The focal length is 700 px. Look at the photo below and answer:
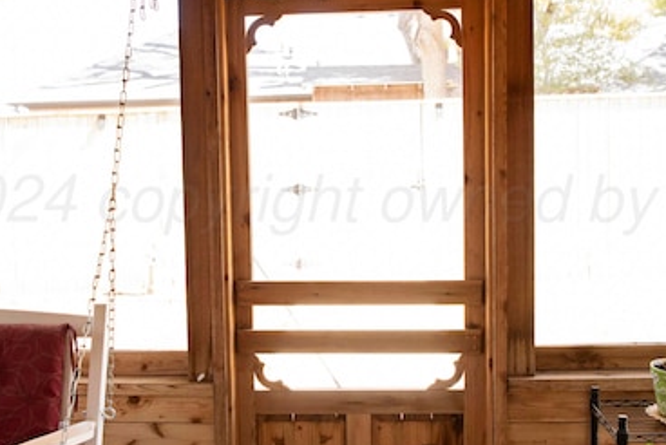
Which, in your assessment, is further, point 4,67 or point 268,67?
point 4,67

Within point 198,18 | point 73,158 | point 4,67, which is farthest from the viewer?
point 4,67

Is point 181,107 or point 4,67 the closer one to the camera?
point 181,107

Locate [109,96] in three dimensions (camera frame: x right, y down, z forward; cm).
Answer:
(-103, -58, 327)

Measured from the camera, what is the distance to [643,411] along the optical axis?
8.33 ft

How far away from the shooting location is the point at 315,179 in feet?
8.95

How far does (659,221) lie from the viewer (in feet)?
9.06

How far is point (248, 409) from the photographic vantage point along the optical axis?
2745 millimetres

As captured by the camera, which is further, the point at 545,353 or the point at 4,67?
the point at 4,67

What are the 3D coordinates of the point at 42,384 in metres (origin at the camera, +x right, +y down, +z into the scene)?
(-0.87, 0.49, 2.15)

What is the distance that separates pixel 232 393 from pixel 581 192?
1555 millimetres

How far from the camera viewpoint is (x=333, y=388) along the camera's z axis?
2742 millimetres

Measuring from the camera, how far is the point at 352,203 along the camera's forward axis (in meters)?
2.73

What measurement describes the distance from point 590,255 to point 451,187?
2.06ft

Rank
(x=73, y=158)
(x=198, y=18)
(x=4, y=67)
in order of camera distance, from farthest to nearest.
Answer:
(x=4, y=67), (x=73, y=158), (x=198, y=18)

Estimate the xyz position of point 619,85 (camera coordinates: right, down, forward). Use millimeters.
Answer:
(1185, -565, 2874)

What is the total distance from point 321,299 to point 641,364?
1.23 m

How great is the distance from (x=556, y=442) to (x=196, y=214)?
1.56m

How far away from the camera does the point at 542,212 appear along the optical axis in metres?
2.71

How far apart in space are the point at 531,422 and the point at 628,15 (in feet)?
6.30

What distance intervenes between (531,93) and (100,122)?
178 centimetres

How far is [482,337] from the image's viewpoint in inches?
105

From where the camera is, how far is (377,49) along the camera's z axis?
8.69ft
